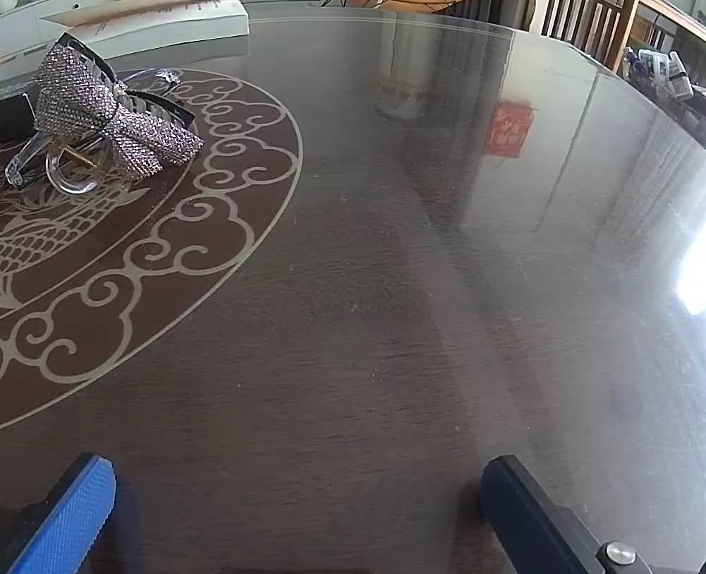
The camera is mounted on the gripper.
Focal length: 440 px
Is it the surface at [556, 240] or the surface at [642, 171] that's farther from the camera? the surface at [642, 171]
Checking: how far is the surface at [354, 1] from my camera right now? about 1.684 meters
Depth reading at the surface at [193, 282]? about 0.150 meters
